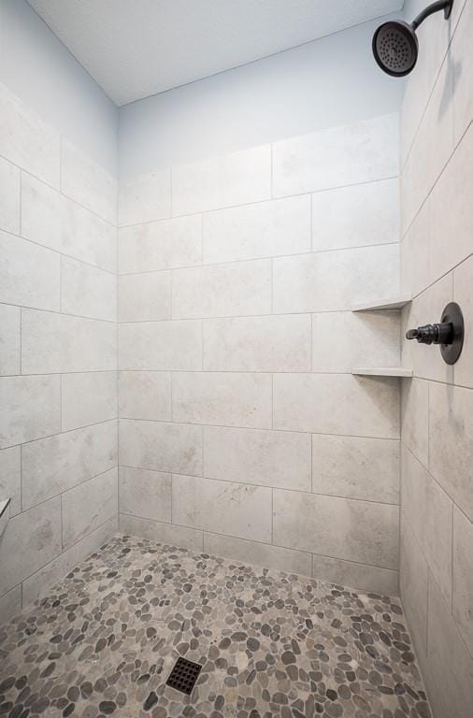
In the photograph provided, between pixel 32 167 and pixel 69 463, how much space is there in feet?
4.30

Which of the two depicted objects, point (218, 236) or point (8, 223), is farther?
point (218, 236)

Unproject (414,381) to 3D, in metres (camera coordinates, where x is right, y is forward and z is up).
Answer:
(0.64, 1.11, -0.08)

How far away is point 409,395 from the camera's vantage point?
3.84 feet

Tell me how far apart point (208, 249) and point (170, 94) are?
0.88 meters

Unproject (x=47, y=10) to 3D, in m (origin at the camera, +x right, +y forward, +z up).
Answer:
(-0.79, 1.29, 1.45)

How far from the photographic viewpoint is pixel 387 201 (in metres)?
1.30

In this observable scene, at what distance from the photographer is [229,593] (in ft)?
4.38

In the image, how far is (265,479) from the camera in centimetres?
149

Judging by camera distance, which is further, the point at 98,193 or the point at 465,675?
the point at 98,193

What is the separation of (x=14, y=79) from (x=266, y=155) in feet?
3.50

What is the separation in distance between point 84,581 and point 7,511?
606mm

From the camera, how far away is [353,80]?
1.34 meters

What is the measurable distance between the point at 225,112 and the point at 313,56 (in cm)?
45

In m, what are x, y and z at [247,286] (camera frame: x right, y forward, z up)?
(0.05, 1.50, 0.35)

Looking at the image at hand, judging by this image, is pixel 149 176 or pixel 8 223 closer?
pixel 8 223

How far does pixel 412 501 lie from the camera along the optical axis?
1.11 metres

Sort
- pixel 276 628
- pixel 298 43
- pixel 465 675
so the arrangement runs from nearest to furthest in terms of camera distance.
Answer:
pixel 465 675, pixel 276 628, pixel 298 43

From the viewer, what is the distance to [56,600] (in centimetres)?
130

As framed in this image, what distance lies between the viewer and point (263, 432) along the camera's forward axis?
1.49 meters

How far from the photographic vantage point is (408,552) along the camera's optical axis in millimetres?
1147

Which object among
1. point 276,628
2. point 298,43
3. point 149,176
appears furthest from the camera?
point 149,176

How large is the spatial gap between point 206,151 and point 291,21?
1.99ft
